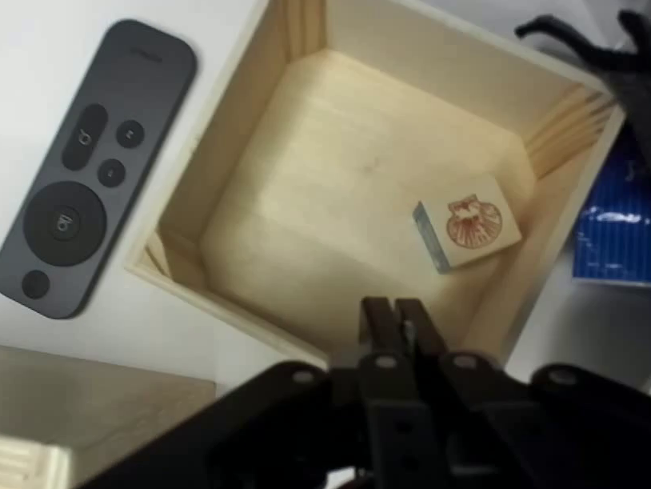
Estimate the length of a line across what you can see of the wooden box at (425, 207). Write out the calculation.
Actual size ≈ 12.9 cm
Edge pixels: (218, 104), (548, 269)
Size in pixels = sqrt((548 - 218)^2 + (269 - 104)^2) = 369 px
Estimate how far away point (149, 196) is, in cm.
26.8
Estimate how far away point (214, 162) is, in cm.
23.5
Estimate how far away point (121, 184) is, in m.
0.265
